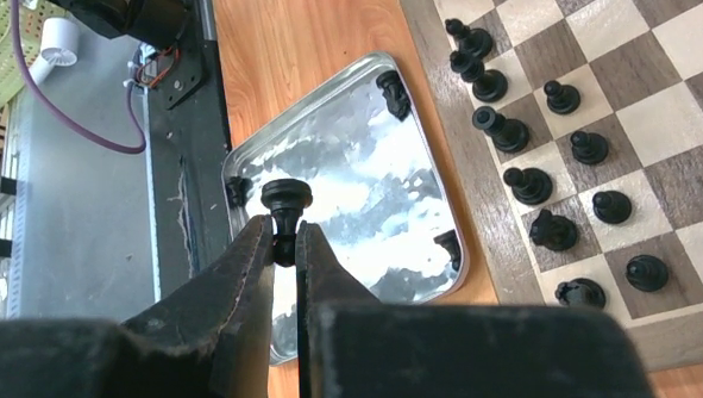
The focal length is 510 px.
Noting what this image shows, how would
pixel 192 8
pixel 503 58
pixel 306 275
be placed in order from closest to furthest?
1. pixel 306 275
2. pixel 503 58
3. pixel 192 8

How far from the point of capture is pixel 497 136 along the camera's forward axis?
268 millimetres

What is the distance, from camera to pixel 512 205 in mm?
279

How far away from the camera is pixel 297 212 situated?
0.15 meters

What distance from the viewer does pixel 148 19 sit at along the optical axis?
0.52 m

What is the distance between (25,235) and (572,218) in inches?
30.43

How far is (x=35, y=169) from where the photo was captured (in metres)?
0.77

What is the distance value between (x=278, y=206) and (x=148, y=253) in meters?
0.42

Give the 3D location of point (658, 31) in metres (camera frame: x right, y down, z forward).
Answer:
(0.146, -0.080, 0.251)

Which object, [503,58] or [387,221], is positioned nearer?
[503,58]

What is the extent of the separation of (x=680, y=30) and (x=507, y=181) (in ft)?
0.34

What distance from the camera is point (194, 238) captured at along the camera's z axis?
47.9 centimetres

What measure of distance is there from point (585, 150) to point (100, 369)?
25.7 centimetres

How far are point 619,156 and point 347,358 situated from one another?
0.25m

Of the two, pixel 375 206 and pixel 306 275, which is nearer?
pixel 306 275

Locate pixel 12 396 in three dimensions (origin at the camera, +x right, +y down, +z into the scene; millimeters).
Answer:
(-21, 12, 30)

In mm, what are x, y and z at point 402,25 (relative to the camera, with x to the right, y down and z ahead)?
(38, -129, 378)

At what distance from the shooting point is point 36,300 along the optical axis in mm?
667

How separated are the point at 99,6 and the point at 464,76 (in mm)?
380

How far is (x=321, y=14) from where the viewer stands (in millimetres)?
435

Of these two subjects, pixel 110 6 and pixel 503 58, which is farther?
pixel 110 6

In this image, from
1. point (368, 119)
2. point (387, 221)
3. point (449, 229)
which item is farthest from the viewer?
point (368, 119)

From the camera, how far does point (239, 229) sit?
43.4 centimetres
